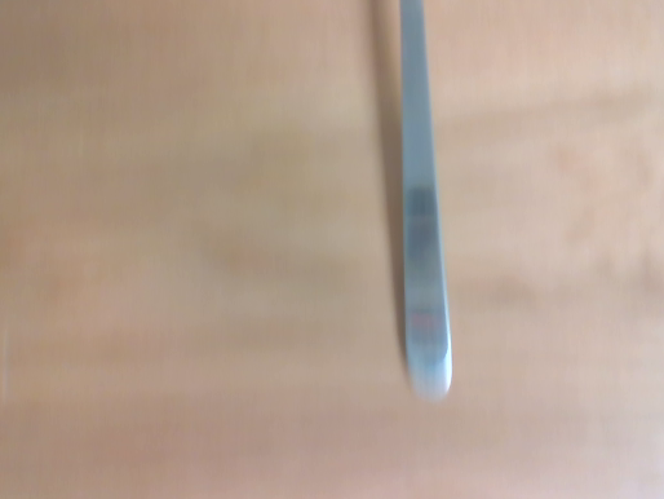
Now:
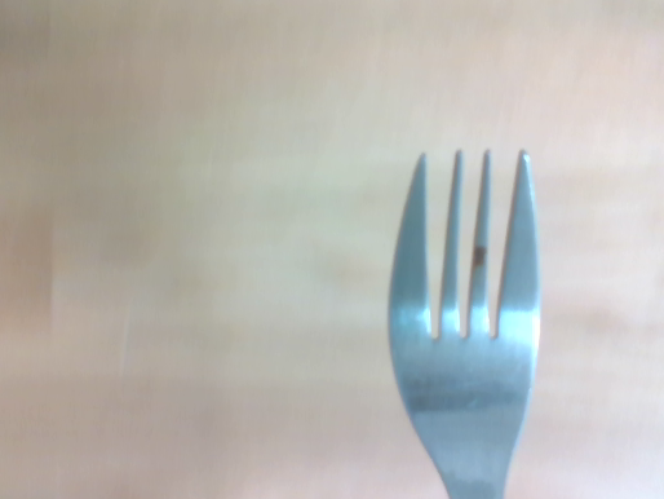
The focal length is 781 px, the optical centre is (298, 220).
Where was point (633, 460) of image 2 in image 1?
[556, 416]
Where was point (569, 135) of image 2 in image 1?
[466, 73]
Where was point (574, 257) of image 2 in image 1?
[480, 206]
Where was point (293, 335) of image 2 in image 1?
[187, 316]
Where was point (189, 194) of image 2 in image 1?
[60, 174]
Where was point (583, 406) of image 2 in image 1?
[499, 363]
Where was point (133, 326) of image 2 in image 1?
[13, 322]
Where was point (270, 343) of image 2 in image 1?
[162, 327]
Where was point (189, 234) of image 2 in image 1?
[64, 218]
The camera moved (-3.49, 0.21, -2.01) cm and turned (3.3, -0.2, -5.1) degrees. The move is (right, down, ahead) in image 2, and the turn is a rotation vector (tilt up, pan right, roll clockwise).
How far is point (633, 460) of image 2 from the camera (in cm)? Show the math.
Match in image 1: (556, 416)
Lens distortion: small
Corrected for the turn = (556, 416) rotated by (-3.3, 0.2, 5.1) degrees = (543, 488)
Parallax in x = 543 - 633 = -90 px
Pixels from centre = 543 - 298 = 245 px
Depth = (focal length × move right - pixels from centre × move ahead) / parallax = (781 × (-3.49) - 245 × (-2.01)) / (-90) = (-2725.69 - (-492.45)) / (-90) = -2233.24 / (-90) = 24.8 cm
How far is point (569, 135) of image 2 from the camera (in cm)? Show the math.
Match in image 1: (466, 73)
Lens distortion: small
Corrected for the turn = (466, 73) rotated by (-3.3, 0.2, 5.1) degrees = (478, 134)
Parallax in x = 478 - 569 = -91 px
Pixels from centre = 478 - 298 = 180 px
Depth = (focal length × move right - pixels from centre × move ahead) / parallax = (781 × (-3.49) - 180 × (-2.01)) / (-91) = (-2725.69 - (-361.8)) / (-91) = -2363.89 / (-91) = 26.0 cm
